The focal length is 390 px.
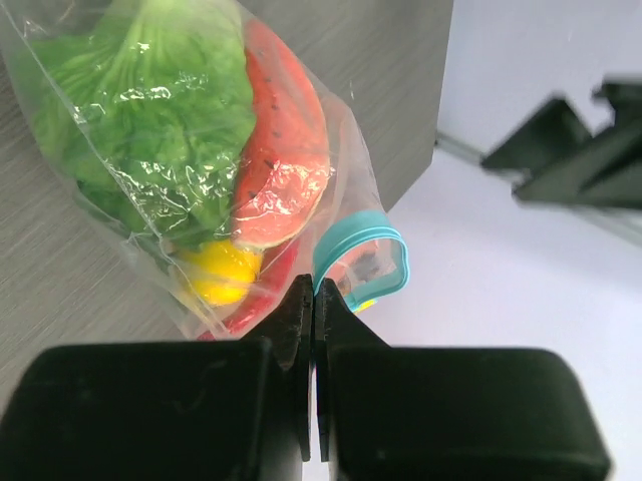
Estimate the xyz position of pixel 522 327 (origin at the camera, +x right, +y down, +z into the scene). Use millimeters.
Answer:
(350, 153, 684)

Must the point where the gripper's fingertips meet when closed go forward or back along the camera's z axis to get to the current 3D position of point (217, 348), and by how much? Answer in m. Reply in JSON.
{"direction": "back", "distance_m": 0.115}

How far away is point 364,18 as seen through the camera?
44.8 centimetres

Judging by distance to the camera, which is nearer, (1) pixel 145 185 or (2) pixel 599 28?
(1) pixel 145 185

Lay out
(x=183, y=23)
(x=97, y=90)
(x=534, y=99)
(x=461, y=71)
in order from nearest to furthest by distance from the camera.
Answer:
(x=97, y=90)
(x=183, y=23)
(x=534, y=99)
(x=461, y=71)

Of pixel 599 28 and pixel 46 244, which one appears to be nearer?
pixel 46 244

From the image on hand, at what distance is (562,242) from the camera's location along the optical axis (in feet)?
2.47

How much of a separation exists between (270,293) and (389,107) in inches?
17.75

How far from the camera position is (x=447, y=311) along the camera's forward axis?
720mm

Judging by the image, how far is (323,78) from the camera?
0.45 m

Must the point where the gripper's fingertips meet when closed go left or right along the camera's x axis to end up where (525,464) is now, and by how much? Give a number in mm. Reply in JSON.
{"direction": "right", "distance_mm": 18}

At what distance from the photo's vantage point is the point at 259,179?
21.5cm

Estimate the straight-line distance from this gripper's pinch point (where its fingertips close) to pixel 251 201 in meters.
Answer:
0.09

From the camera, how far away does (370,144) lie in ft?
2.04

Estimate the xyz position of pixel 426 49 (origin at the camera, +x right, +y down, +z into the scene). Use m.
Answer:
(0.160, -0.292, 0.598)

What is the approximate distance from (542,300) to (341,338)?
733 mm

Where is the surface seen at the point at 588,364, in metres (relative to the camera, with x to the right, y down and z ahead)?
(0.436, 0.204, 0.637)

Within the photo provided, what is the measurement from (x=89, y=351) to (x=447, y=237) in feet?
2.66

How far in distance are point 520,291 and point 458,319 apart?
0.13m

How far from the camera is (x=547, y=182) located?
0.756 ft

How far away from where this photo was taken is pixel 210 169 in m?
0.20

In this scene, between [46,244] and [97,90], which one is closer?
[97,90]

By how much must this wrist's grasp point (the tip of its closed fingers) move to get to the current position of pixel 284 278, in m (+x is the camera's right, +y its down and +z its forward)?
(-0.021, 0.005, 0.092)

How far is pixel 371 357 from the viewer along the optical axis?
3.4 cm

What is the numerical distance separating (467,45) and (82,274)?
699 millimetres

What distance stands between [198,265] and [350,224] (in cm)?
12.1

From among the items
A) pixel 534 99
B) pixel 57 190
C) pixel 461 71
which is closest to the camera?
pixel 57 190
